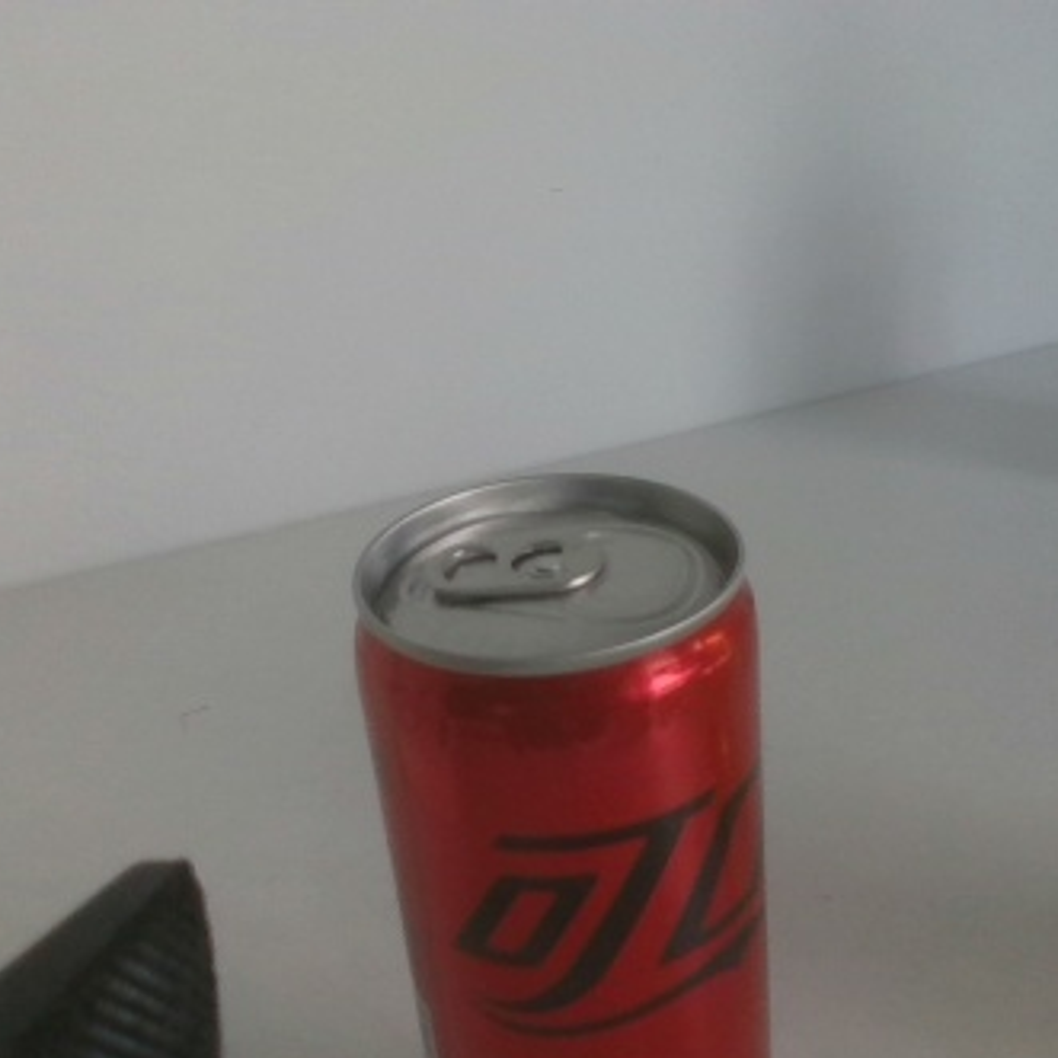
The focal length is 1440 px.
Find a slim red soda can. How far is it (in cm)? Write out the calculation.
Position in the image: (554, 589)
Endpoints: (385, 821), (759, 810)
Span in the image = √((759 − 385)² + (821 − 810)²) = 374 px
Actual span ≈ 5.4 cm
Depth = focal length × actual span ÷ span in the image = 1440 × 5.4 ÷ 374 = 20.8 cm
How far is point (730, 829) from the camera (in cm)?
20.4
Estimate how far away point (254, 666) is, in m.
0.475
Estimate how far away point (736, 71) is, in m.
0.545
